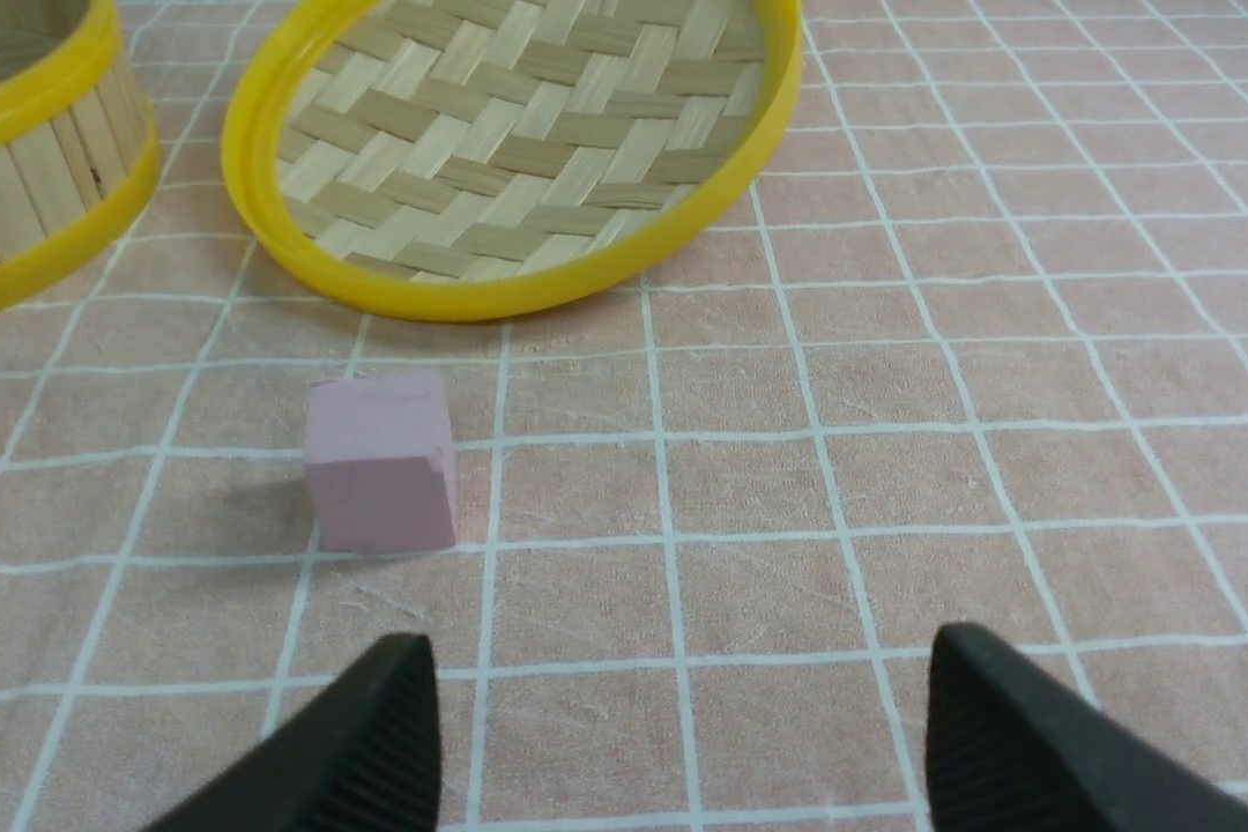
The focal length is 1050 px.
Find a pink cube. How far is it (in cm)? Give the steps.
Location: (380, 462)
Opposite edges: (369, 377), (389, 554)
Span in pixels = √((389 - 369)² + (554 - 377)²) = 178 px
Actual span ≈ 4.4 cm
Distance = focal length · actual span / span in pixels = 1050 · 4.4 / 178 = 26.0 cm
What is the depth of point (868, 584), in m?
0.252
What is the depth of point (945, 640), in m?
0.110
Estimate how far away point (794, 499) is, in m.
0.274
